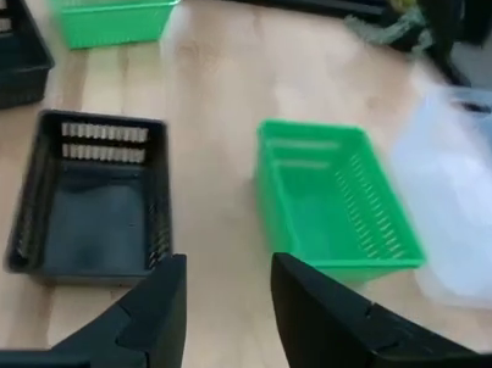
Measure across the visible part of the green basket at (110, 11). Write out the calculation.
Real size ≈ 13.6 cm
Edges: (53, 14), (170, 14)
Size in the image = 170 − 53 = 117 px
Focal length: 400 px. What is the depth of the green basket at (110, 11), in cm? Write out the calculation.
Depth = focal length × real size / size in the image = 400 × 13.6 / 117 = 46.5 cm
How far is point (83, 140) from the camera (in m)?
0.36
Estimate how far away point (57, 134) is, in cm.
35.0
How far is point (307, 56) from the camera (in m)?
0.56
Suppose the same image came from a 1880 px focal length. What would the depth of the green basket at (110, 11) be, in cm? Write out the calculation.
Depth = focal length × real size / size in the image = 1880 × 13.6 / 117 = 218.5 cm
